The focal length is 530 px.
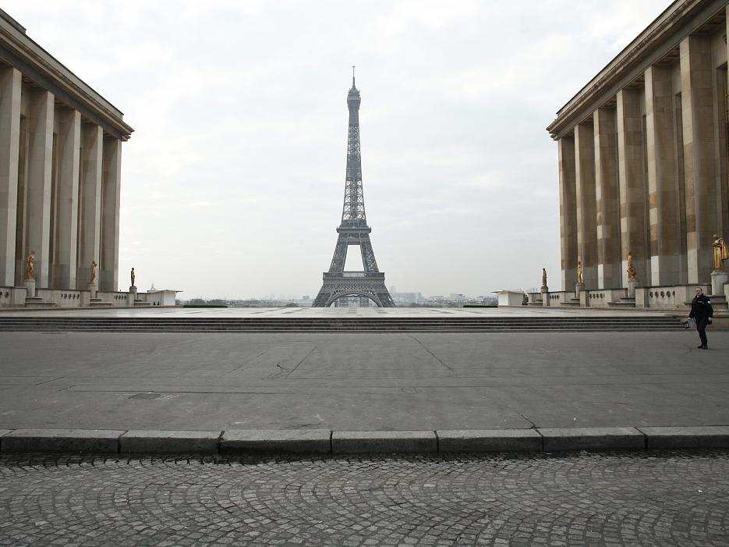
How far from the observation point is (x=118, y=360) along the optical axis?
10618 millimetres

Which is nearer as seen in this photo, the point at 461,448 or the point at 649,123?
the point at 461,448

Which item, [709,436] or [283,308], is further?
[283,308]

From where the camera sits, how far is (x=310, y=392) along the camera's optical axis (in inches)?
294

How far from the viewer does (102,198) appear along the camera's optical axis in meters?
46.3

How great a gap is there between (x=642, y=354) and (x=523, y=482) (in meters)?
8.77

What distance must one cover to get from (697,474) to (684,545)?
1.68 metres

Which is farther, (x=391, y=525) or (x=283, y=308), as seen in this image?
(x=283, y=308)

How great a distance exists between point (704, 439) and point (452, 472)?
274 centimetres

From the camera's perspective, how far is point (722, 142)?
28.3 m

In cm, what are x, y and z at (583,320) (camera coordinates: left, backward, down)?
(-806, -1954, 173)

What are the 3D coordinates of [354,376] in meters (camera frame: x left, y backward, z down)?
(0.17, -8.87, 1.74)

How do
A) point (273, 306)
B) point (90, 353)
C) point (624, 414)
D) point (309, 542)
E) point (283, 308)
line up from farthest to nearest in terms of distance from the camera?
point (273, 306) → point (283, 308) → point (90, 353) → point (624, 414) → point (309, 542)

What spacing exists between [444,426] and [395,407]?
0.99 meters

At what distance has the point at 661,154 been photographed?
32.3m

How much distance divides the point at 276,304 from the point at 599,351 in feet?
154

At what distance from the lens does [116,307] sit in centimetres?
3866

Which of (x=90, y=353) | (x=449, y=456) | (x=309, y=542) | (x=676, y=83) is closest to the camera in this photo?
(x=309, y=542)

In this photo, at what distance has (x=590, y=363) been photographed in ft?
34.2

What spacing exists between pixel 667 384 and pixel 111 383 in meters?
8.54

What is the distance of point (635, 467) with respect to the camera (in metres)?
4.72

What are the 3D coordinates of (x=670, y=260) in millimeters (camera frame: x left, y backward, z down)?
(-18158, -31643, -782)

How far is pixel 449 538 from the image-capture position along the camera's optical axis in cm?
327
